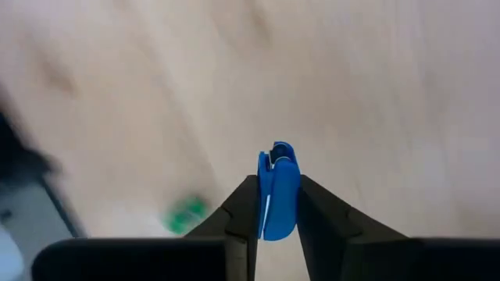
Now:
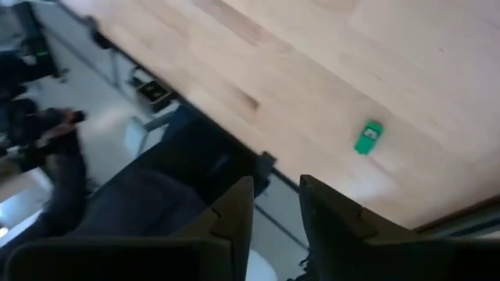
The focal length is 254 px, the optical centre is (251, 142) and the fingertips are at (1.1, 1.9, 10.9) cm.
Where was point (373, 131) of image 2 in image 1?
[194, 213]
